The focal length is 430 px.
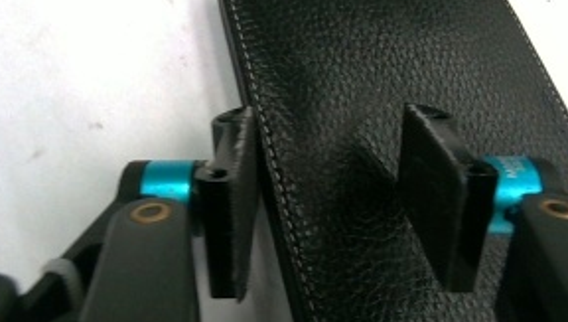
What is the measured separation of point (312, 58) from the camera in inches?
4.40

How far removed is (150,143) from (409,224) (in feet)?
0.21

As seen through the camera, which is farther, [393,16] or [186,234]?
[393,16]

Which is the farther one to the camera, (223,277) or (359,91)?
(359,91)

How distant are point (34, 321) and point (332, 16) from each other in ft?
0.33

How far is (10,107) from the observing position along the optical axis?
0.10 meters

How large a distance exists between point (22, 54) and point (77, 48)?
0.041ft

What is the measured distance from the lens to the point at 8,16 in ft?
0.35

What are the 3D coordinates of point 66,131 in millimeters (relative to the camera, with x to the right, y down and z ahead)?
(-51, -7, 101)

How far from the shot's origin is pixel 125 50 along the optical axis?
4.44 inches

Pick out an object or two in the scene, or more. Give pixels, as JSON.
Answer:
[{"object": "black wallet", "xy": [401, 127]}]

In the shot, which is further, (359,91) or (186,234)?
(359,91)

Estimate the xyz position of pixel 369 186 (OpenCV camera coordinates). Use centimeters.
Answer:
(2.1, 0.6, 10.2)

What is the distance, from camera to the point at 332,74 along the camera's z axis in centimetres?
11.1

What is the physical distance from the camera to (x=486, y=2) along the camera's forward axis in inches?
5.67

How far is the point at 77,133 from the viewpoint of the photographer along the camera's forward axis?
10.2cm

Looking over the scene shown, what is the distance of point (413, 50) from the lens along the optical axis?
0.12 m

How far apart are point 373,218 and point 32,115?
0.271ft
